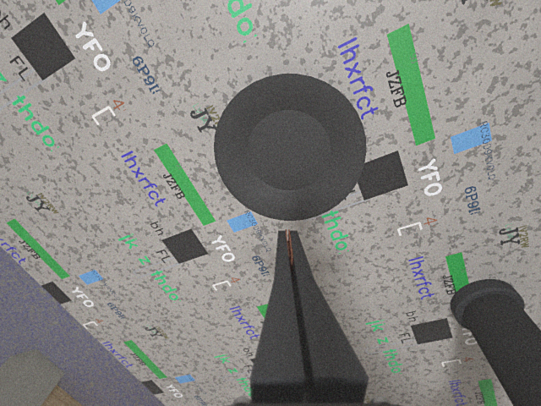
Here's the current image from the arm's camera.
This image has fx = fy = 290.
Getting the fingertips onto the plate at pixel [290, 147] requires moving 0.014 m right, 0.008 m up and 0.199 m forward.
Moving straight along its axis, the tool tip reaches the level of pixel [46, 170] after 0.241 m.
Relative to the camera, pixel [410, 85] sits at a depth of 0.311 m.
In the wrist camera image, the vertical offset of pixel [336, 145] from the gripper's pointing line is 0.012 m up.
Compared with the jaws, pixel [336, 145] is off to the right.
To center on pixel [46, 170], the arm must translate left.
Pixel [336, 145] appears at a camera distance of 0.342 m.
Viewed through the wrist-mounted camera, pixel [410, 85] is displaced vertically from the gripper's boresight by 0.078 m up.
